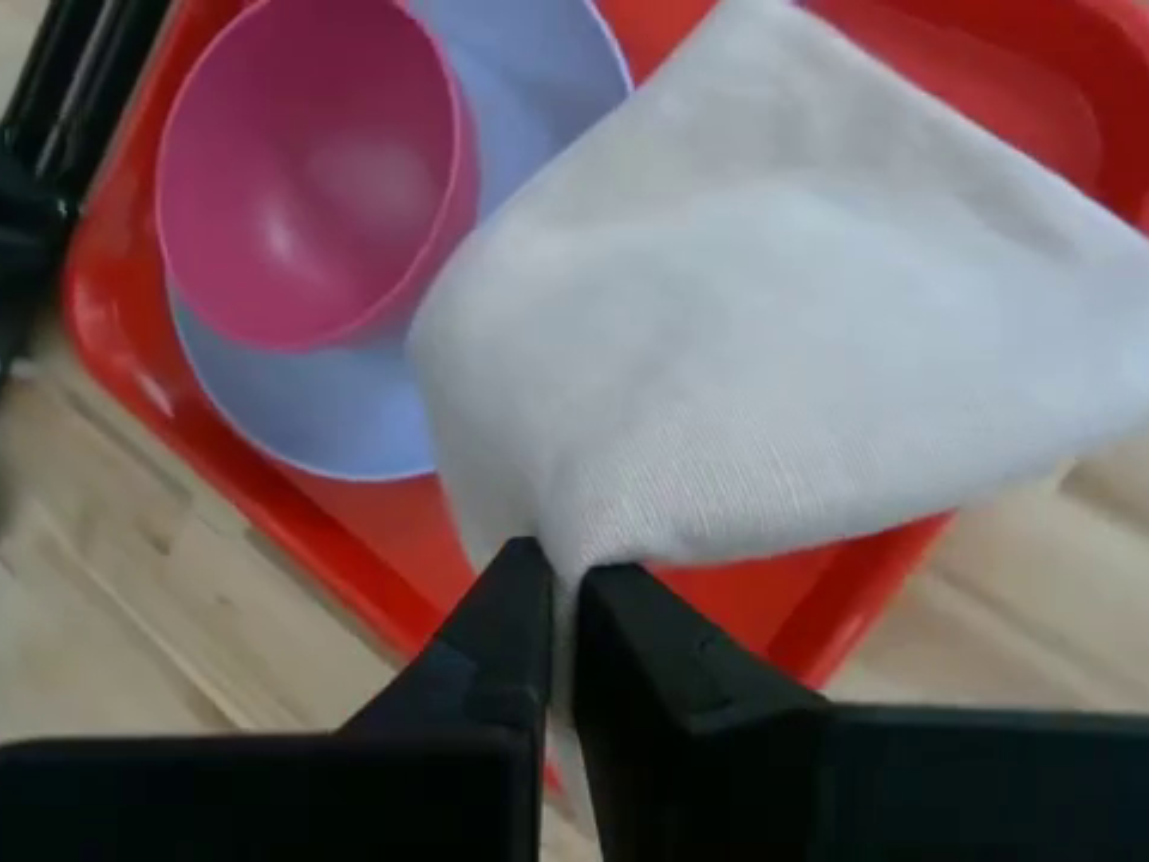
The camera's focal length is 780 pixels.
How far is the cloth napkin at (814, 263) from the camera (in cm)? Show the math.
True size ≈ 11.3 cm
Opposite edges: (429, 412), (1050, 173)
Size in pixels = √((1050 - 429)² + (412 - 173)²) = 665 px
Distance from the camera = focal length · true size / size in pixels = 780 · 11.3 / 665 = 13.3 cm
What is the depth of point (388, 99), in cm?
34.6
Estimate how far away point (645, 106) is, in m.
0.15
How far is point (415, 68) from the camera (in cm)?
31.8
